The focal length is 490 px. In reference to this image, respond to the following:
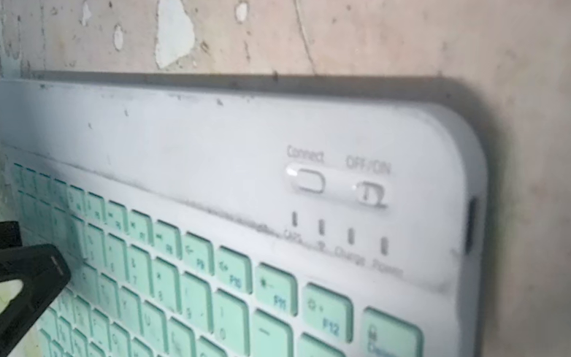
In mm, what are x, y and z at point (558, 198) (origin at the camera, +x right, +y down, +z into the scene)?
(41, 3, 69)

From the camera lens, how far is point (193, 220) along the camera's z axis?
0.132m

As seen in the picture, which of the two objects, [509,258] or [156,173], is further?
[156,173]

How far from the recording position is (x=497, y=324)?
0.079 meters

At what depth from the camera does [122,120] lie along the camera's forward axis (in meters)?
0.155

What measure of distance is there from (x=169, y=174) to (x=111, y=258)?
0.180 feet

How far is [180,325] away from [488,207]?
99 millimetres

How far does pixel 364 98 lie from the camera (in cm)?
8.7

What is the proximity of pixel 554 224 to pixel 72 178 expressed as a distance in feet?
0.558

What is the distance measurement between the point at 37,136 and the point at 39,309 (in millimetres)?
66

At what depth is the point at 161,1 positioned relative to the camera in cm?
14.2

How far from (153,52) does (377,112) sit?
0.087 metres

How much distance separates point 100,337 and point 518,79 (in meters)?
0.180

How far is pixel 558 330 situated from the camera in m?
0.071

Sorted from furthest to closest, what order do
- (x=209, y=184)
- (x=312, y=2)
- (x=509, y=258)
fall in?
1. (x=209, y=184)
2. (x=312, y=2)
3. (x=509, y=258)

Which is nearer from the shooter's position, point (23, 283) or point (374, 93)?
point (374, 93)

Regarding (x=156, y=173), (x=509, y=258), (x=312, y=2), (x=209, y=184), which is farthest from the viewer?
(x=156, y=173)

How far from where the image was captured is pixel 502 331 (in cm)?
7.8

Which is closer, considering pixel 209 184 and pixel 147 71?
pixel 209 184

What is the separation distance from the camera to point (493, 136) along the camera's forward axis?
7.5cm

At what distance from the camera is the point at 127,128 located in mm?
153

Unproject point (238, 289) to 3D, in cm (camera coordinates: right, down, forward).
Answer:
(-1.0, 2.5, 12.0)

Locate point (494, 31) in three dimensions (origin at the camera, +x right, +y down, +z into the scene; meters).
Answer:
(0.032, -0.021, 0.073)
